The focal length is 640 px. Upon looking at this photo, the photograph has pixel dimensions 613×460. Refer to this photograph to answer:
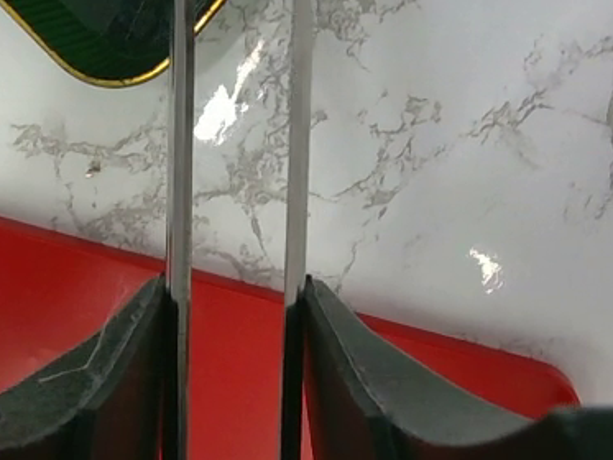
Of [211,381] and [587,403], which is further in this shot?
[211,381]

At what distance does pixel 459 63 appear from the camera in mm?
209

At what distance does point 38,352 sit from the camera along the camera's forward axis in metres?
0.261

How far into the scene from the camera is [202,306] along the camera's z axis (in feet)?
0.789

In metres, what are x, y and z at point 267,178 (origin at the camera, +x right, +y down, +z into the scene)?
(-0.014, -0.018, 0.228)

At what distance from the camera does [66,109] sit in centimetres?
23.6

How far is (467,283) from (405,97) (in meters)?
0.066

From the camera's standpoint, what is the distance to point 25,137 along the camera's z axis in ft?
0.795

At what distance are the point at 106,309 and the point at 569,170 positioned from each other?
17.5 centimetres

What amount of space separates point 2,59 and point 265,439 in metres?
0.179

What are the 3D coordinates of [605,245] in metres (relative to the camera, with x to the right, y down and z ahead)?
(0.094, 0.005, 0.214)

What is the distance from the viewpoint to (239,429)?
0.820 ft

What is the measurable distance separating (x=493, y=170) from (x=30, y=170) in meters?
0.173

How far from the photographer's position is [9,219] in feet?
0.821

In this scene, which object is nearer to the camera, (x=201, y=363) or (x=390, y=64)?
(x=390, y=64)

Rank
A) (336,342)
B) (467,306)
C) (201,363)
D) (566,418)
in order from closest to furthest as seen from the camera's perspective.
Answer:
1. (566,418)
2. (336,342)
3. (467,306)
4. (201,363)

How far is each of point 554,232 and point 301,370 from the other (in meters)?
0.121

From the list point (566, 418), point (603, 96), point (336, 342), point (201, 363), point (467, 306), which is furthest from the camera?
point (201, 363)

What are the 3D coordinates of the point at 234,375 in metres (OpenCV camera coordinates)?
(-0.028, 0.055, 0.245)

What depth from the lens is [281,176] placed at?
0.228 metres

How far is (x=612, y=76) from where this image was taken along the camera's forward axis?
0.202 m

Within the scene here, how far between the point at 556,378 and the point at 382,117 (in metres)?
0.102

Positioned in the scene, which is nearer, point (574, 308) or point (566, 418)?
point (566, 418)
